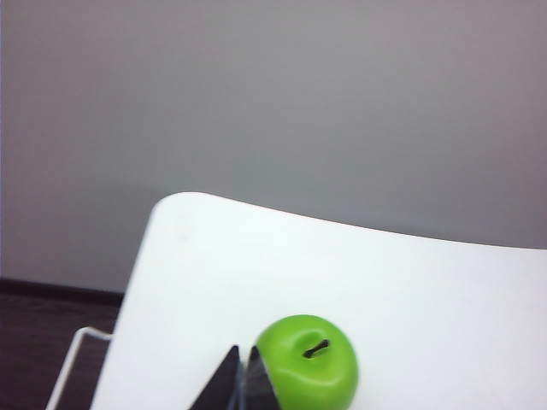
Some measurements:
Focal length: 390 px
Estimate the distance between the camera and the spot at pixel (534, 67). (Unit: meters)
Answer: 0.720 meters.
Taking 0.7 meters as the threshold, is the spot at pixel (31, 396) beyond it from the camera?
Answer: Yes.
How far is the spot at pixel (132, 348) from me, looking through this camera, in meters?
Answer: 0.307 meters.
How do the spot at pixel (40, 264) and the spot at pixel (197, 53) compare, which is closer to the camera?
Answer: The spot at pixel (197, 53).
